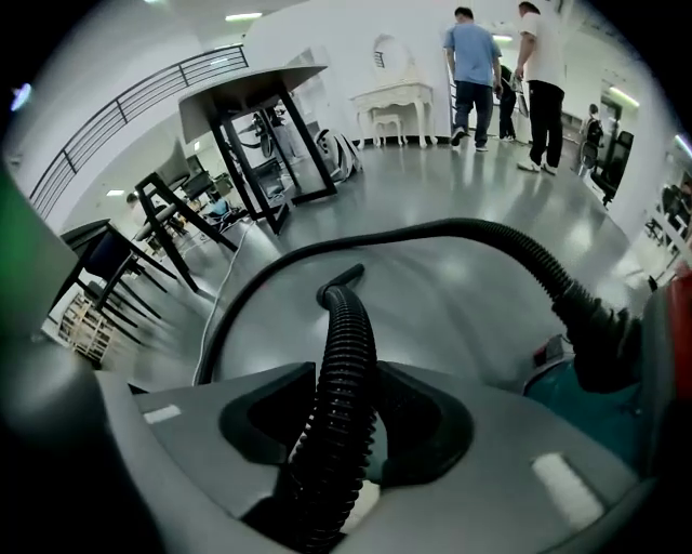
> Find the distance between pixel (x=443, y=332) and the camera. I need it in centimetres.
about 35.9 centimetres
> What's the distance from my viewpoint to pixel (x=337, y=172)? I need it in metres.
about 1.096 metres
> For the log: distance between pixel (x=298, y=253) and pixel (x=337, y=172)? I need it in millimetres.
about 835 millimetres
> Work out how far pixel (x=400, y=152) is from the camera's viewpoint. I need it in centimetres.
about 151.3 centimetres
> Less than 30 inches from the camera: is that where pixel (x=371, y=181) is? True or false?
false
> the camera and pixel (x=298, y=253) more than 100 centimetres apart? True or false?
false
